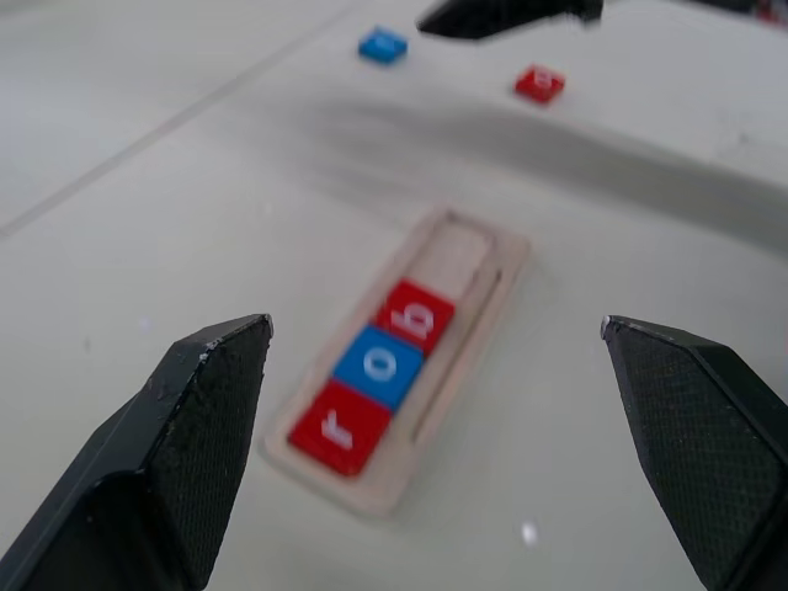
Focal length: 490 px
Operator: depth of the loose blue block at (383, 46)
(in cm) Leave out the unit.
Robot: 38.3
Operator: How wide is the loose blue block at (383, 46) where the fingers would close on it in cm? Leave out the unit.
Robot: 3.5
